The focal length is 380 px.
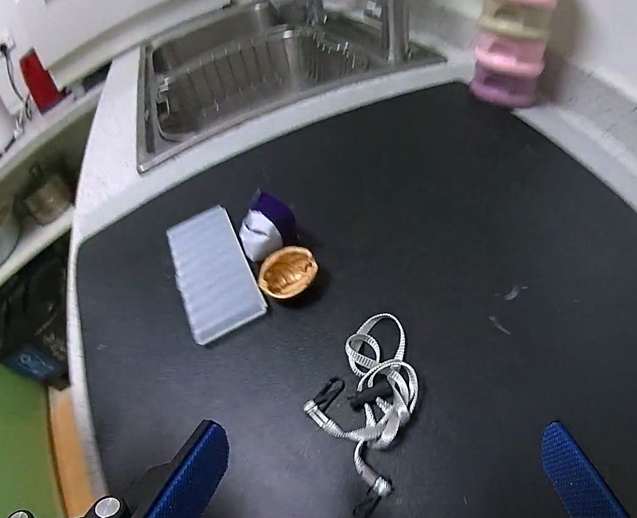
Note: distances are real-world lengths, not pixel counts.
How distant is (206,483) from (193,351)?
149mm

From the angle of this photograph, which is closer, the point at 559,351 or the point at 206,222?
the point at 559,351

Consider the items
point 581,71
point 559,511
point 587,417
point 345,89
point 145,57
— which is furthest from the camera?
point 145,57

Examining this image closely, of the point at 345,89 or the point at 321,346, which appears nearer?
the point at 321,346

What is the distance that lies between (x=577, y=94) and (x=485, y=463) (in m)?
0.384

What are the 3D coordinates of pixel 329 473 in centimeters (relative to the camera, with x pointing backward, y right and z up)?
(-17.0, 0.2, -10.7)

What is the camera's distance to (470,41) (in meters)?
0.436

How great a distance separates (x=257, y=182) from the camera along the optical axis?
0.321 metres

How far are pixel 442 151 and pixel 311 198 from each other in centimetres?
12.0

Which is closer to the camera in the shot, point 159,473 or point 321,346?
point 159,473

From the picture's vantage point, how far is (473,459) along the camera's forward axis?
15.8 cm

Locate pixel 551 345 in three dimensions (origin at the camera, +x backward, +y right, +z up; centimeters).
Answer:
(-18.7, 13.5, -4.7)

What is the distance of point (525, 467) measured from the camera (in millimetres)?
149

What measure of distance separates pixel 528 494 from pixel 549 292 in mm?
127

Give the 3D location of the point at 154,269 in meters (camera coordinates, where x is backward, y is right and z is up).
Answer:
(-0.283, -0.132, -0.004)

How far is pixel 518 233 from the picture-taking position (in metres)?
0.241

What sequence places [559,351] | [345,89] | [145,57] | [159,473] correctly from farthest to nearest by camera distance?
1. [145,57]
2. [345,89]
3. [559,351]
4. [159,473]

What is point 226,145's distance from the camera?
1.227 feet

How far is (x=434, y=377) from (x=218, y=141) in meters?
0.320

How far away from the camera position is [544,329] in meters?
0.193

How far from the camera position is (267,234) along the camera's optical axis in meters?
0.235

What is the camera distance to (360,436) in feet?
0.571

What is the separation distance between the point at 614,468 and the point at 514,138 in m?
0.291
